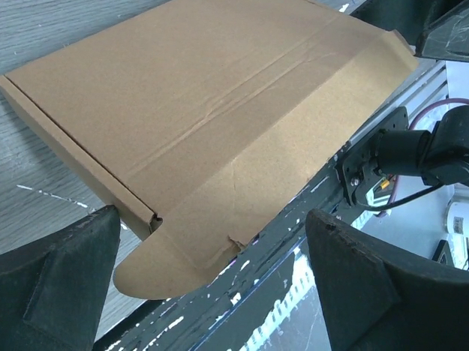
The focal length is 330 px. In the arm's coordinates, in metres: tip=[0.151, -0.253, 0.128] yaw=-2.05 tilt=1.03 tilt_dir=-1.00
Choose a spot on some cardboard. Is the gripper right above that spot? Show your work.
Cardboard: at (198, 106)
Going straight down, the gripper lands at: (212, 211)
Offset right in the picture ≈ 0.001 m
Offset up in the picture ≈ 0.049 m
Picture right, in the arm's axes = (cos(yaw), sin(yaw)) = (cos(-2.05), sin(-2.05)) = (-0.461, -0.887)
Picture up, in the arm's axes = (-sin(yaw), cos(yaw)) = (0.887, -0.461)
Move = offset right · picture right + offset up · picture up = 0.001 · (-0.461, -0.887) + 0.049 · (0.887, -0.461) = (0.043, -0.023) m
New position = tip + move = (0.151, -0.253) + (0.043, -0.023) = (0.194, -0.276) m
Length of the move = √(0.043² + (-0.023)²) = 0.049 m
Lined up (within 0.02 m)? 0.049 ≥ 0.02, so no
